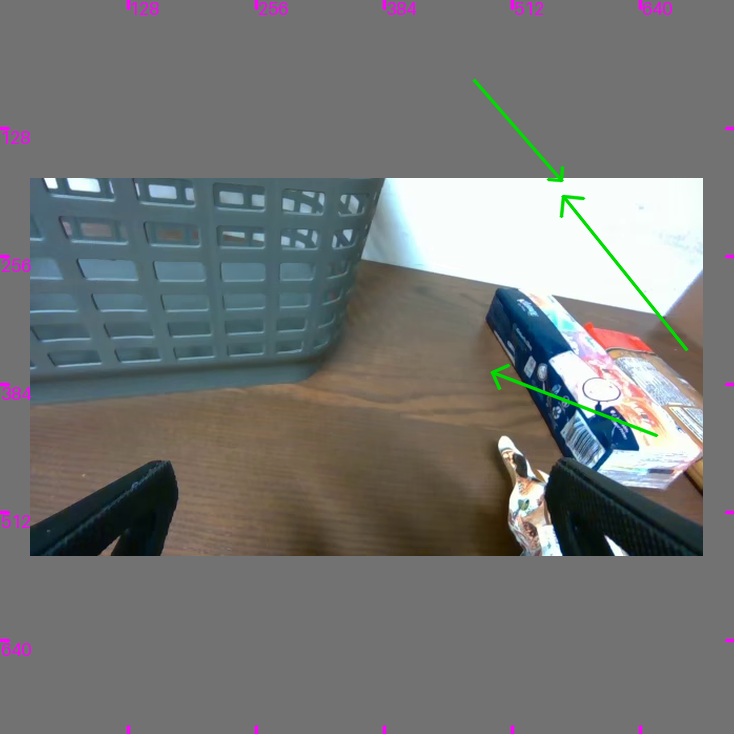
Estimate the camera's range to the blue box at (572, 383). 30.4 cm
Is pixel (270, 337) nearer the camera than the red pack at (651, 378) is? yes
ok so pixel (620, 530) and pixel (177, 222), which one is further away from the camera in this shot pixel (177, 222)
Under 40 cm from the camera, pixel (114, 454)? yes
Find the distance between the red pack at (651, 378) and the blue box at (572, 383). 15.0 cm
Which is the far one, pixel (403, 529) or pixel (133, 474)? pixel (403, 529)
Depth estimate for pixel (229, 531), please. 20.5 cm
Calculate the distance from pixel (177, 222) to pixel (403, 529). 22.9 cm
